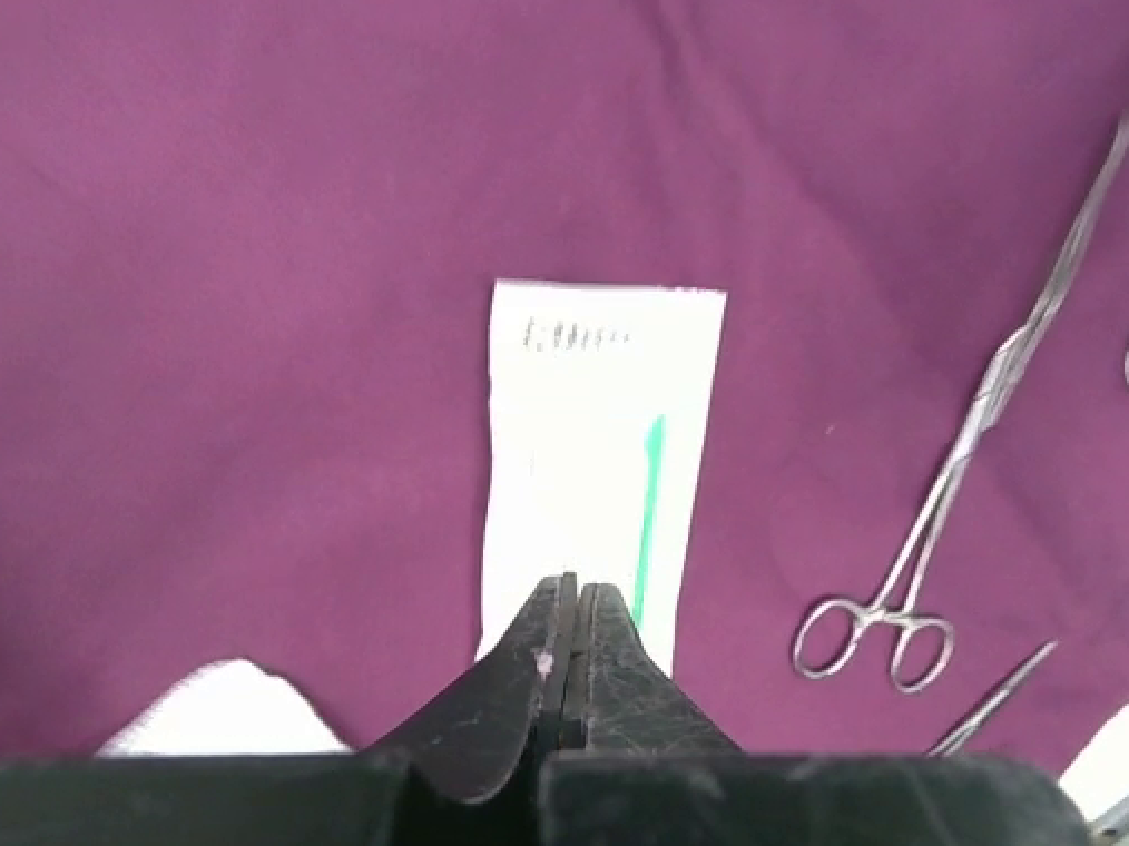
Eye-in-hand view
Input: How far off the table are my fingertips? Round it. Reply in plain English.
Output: To bring its tips level with the table, the hand must descend 0.08 meters.
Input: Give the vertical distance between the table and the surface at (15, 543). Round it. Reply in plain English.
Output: Relative to the table, the height of the surface at (15, 543) is 0.00 meters.
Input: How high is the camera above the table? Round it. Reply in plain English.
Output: The lens's height over the table is 0.21 meters.
